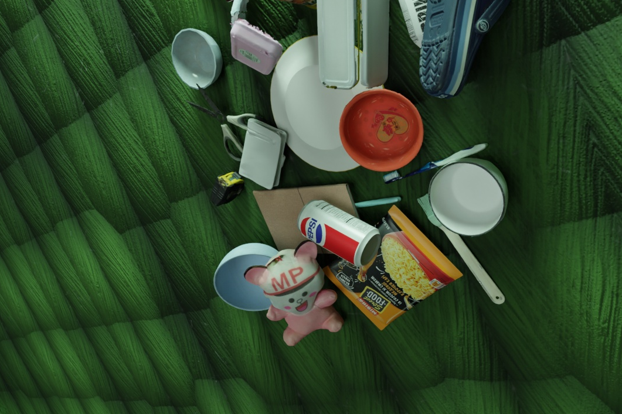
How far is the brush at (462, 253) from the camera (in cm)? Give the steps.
Edge pixels: (420, 197), (502, 303)
Actual span across the line of sight ≈ 21.6 cm
Span in pixels = sqrt((502 - 420)^2 + (303 - 197)^2) = 134 px
Focal length ≈ 540 px
Distance from the camera = focal length * actual span / span in pixels = 540 * 21.6 / 134 = 87.0 cm
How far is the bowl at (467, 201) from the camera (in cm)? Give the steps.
Edge pixels: (428, 196), (508, 196)
Actual span across the line of sight ≈ 11.8 cm
Span in pixels = 508 - 428 = 80 px
Distance from the camera = focal length * actual span / span in pixels = 540 * 11.8 / 80 = 79.7 cm
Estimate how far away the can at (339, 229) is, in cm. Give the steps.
Edge pixels: (301, 211), (377, 253)
Actual span across the line of sight ≈ 14.6 cm
Span in pixels = sqrt((377 - 301)^2 + (253 - 211)^2) = 87 px
Distance from the camera = focal length * actual span / span in pixels = 540 * 14.6 / 87 = 90.6 cm
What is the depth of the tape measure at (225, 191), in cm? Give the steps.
Edge pixels: (227, 172), (227, 203)
Actual span across the line of sight ≈ 5.9 cm
Span in pixels = 203 - 172 = 31 px
Distance from the camera = focal length * actual span / span in pixels = 540 * 5.9 / 31 = 102.8 cm
